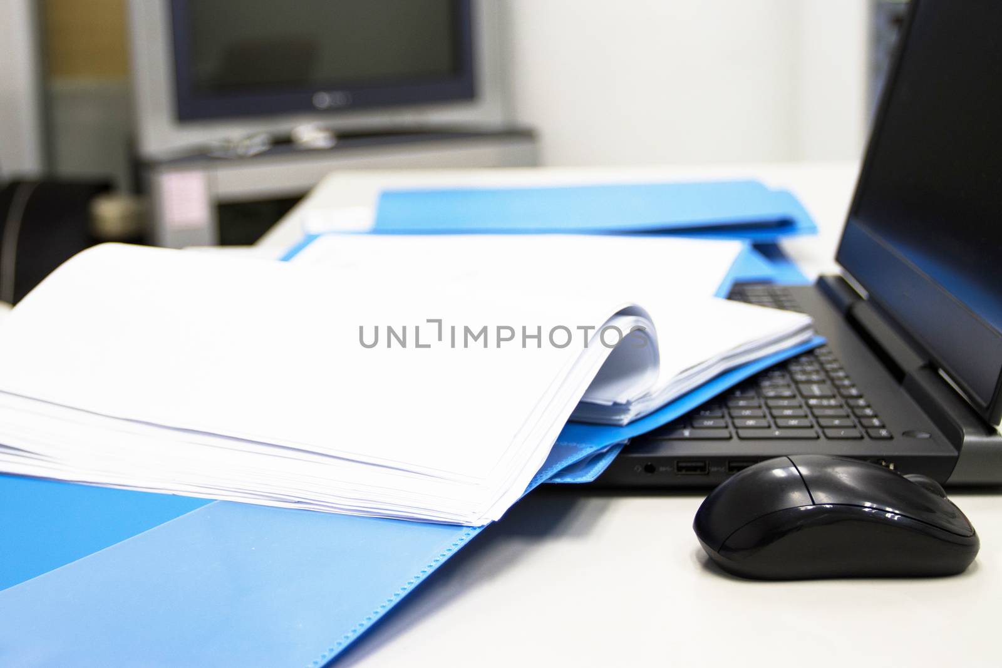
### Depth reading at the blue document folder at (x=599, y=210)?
101.7 centimeters

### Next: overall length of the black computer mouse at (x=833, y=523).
9.7 centimeters

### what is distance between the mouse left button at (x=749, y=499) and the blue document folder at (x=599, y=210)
53.3 centimeters

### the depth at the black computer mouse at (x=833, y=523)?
49.5 centimeters

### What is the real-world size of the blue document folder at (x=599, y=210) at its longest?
30.1 centimeters

